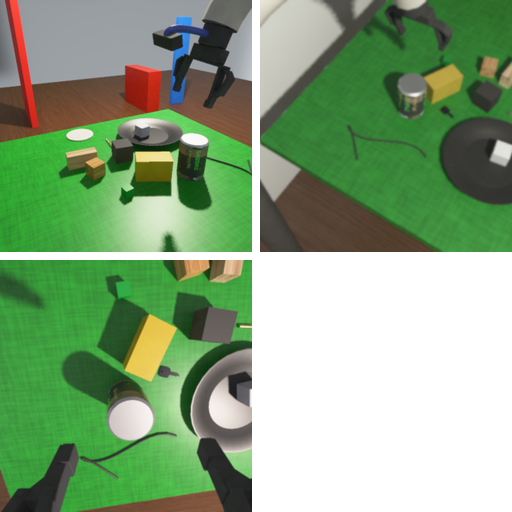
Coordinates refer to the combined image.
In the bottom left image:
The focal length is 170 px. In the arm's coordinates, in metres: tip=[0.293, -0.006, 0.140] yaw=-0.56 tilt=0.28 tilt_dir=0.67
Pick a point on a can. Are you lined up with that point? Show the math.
Can: at (128, 411)
Where the gripper would land: (122, 378)
Error right in the picture: about 0.002 m
Error up in the picture: about -0.022 m
Picture right, in the arm's axes = (cos(yaw), sin(yaw)) = (cos(-0.56), sin(-0.56)) = (0.847, -0.531)
Picture up, in the arm's axes = (-sin(yaw), cos(yaw)) = (0.531, 0.847)
Move = error right * picture right + error up * picture up = 0.002 * (0.847, -0.531) + (-0.022) * (0.531, 0.847) = (-0.010, -0.020) m
Target = tip + move = (0.293, -0.006) + (-0.010, -0.020) = (0.283, -0.026) m
Distance to move = sqrt((-0.010)^2 + (-0.020)^2) = 0.022 m
Lined up (within 0.02 m)? 0.022 >= 0.02, so no
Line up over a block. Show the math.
Block: at (148, 347)
Where the gripper would land: (122, 378)
Error right in the picture: about 0.042 m
Error up in the picture: about 0.064 m
Picture right, in the arm's axes = (cos(yaw), sin(yaw)) = (cos(-0.56), sin(-0.56)) = (0.847, -0.531)
Picture up, in the arm's axes = (-sin(yaw), cos(yaw)) = (0.531, 0.847)
Move = error right * picture right + error up * picture up = 0.042 * (0.847, -0.531) + 0.064 * (0.531, 0.847) = (0.070, 0.032) m
Target = tip + move = (0.293, -0.006) + (0.070, 0.032) = (0.363, 0.026) m
Distance to move = sqrt(0.070^2 + 0.032^2) = 0.077 m
Lined up to begin with (within 0.02 m)? 0.077 >= 0.02, so no
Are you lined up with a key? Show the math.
Key: at (166, 372)
Where the gripper would land: (122, 378)
Error right in the picture: about 0.092 m
Error up in the picture: about 0.008 m
Picture right, in the arm's axes = (cos(yaw), sin(yaw)) = (cos(-0.56), sin(-0.56)) = (0.847, -0.531)
Picture up, in the arm's axes = (-sin(yaw), cos(yaw)) = (0.531, 0.847)
Move = error right * picture right + error up * picture up = 0.092 * (0.847, -0.531) + 0.008 * (0.531, 0.847) = (0.082, -0.042) m
Target = tip + move = (0.293, -0.006) + (0.082, -0.042) = (0.375, -0.048) m
Distance to move = sqrt(0.082^2 + (-0.042)^2) = 0.092 m
Lined up (within 0.02 m)? 0.092 >= 0.02, so no
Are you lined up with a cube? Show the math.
Cube: at (123, 290)
Where the gripper would land: (122, 378)
Error right in the picture: about 0.009 m
Error up in the picture: about 0.157 m
Picture right, in the arm's axes = (cos(yaw), sin(yaw)) = (cos(-0.56), sin(-0.56)) = (0.847, -0.531)
Picture up, in the arm's axes = (-sin(yaw), cos(yaw)) = (0.531, 0.847)
Move = error right * picture right + error up * picture up = 0.009 * (0.847, -0.531) + 0.157 * (0.531, 0.847) = (0.091, 0.128) m
Target = tip + move = (0.293, -0.006) + (0.091, 0.128) = (0.384, 0.122) m
Distance to move = sqrt(0.091^2 + 0.128^2) = 0.157 m
Lined up (within 0.02 m)? 0.157 >= 0.02, so no
